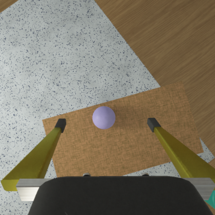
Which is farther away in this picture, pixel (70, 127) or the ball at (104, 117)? Pixel (70, 127).
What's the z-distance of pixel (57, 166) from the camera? 38.3 centimetres.
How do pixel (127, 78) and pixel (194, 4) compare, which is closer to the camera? Pixel (127, 78).
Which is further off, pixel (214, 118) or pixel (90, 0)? Pixel (214, 118).
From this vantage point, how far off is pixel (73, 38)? 40.2 centimetres.
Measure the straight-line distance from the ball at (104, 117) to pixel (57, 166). 19.5 centimetres.
